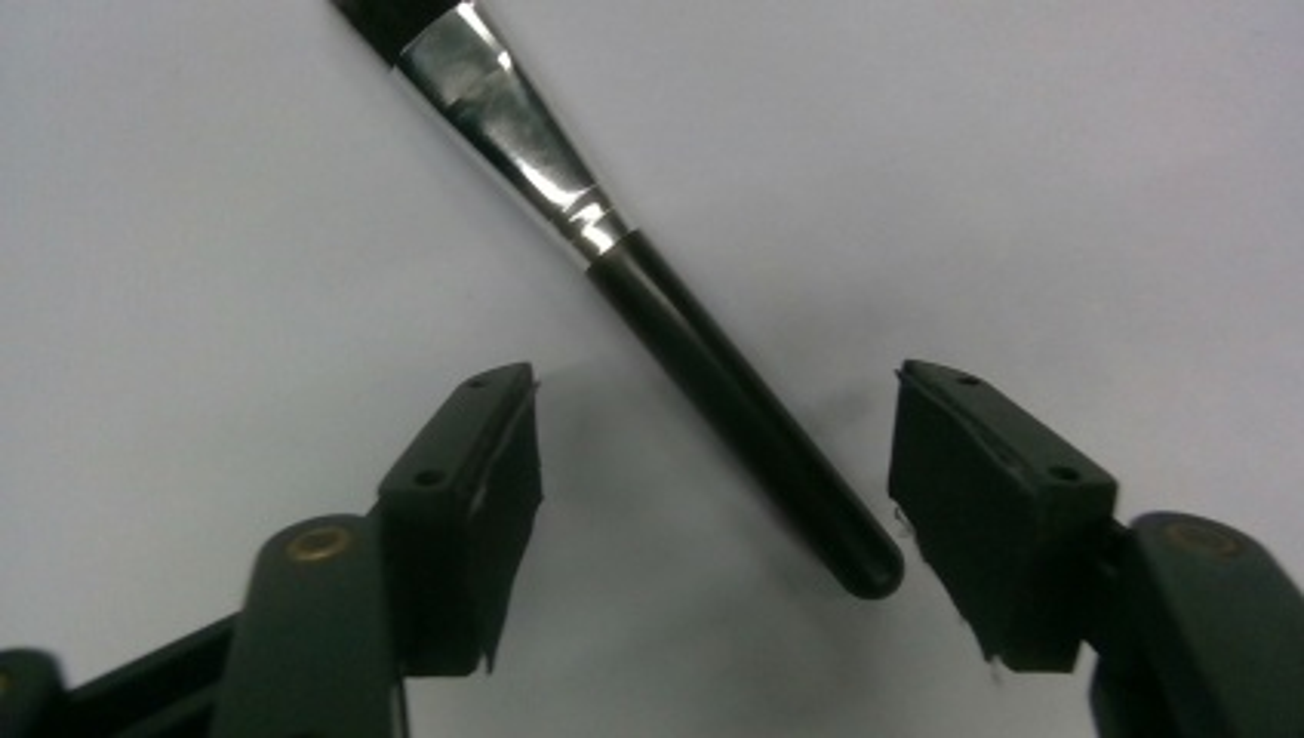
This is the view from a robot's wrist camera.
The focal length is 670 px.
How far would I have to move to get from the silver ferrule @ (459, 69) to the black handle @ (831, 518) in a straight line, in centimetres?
9.6 cm.
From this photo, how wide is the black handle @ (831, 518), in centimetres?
1.1 cm.
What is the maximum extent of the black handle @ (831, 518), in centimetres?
7.4 cm.
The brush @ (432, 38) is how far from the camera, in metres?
0.108 m.
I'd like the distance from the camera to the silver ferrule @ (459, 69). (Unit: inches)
4.3 in.
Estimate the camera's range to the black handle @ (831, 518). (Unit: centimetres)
11.1 cm.
